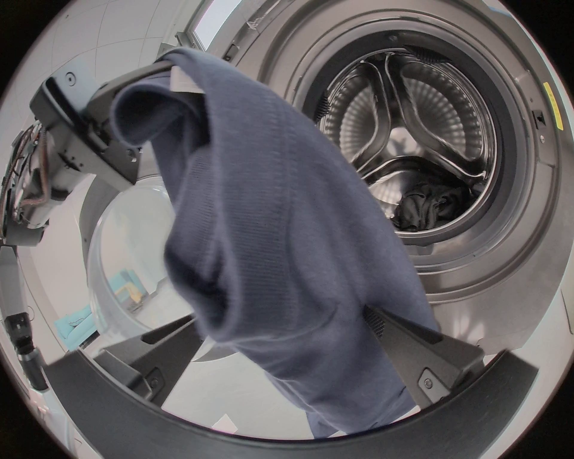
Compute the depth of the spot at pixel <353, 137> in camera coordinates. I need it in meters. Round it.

0.40 meters

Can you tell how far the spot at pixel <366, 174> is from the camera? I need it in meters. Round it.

0.43 meters

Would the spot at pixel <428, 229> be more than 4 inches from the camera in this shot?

yes

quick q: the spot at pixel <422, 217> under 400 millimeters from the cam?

yes

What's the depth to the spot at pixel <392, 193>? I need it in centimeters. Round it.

40 centimeters

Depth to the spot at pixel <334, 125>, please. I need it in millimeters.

417 millimeters

